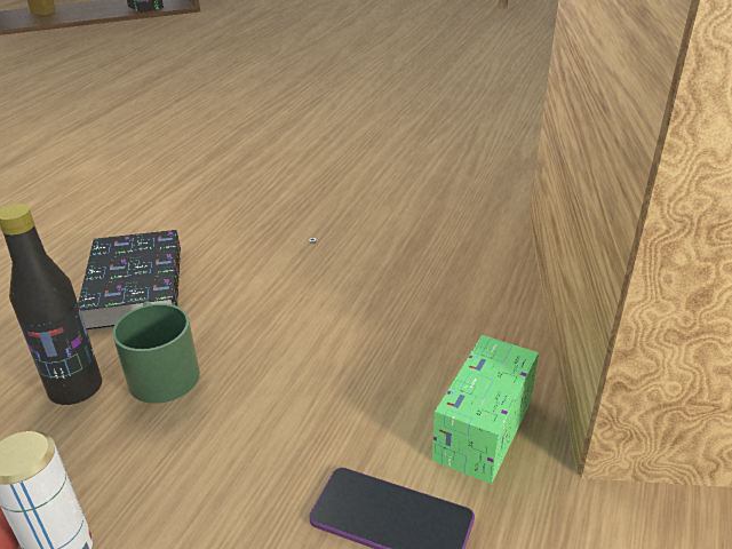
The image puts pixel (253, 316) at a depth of 90.6 cm.
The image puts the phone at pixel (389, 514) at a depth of 64.8 cm.
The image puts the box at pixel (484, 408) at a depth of 66.7 cm.
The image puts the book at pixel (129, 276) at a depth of 92.9 cm.
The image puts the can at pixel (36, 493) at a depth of 55.0 cm.
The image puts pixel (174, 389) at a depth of 77.8 cm.
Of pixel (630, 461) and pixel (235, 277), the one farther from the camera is pixel (235, 277).
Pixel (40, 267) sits 69.8 cm from the camera.
